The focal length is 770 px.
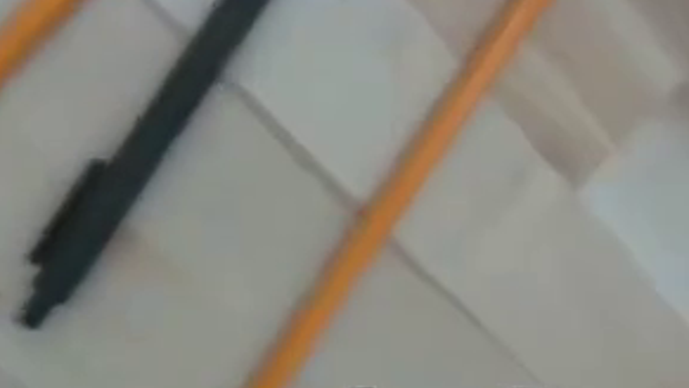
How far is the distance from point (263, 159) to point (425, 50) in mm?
49

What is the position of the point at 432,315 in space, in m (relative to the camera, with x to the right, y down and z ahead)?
(0.024, 0.033, 0.207)

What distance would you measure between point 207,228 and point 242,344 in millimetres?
32

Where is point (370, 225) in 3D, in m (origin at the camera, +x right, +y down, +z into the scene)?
(0.007, 0.008, 0.198)

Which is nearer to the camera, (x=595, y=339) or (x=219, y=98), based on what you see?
(x=219, y=98)

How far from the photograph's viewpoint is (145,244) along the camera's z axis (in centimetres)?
19.1

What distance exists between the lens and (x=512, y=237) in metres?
0.21

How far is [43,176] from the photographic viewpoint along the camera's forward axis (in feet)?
0.61

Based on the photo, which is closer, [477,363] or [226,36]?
[226,36]

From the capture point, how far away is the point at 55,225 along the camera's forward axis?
7.24 inches

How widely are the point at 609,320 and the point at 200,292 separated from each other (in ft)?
0.38

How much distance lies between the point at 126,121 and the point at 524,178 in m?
0.10

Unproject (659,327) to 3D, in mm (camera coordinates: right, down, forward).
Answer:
(93, 39, 221)

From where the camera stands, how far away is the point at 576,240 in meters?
0.21

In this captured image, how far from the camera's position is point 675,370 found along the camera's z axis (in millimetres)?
224

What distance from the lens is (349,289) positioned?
0.20m

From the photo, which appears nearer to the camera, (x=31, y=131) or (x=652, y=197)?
(x=31, y=131)

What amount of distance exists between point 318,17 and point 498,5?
0.152ft

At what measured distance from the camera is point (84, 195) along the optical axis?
0.601 feet

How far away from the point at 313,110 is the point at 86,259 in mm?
65

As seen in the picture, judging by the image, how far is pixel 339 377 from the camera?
0.670 feet
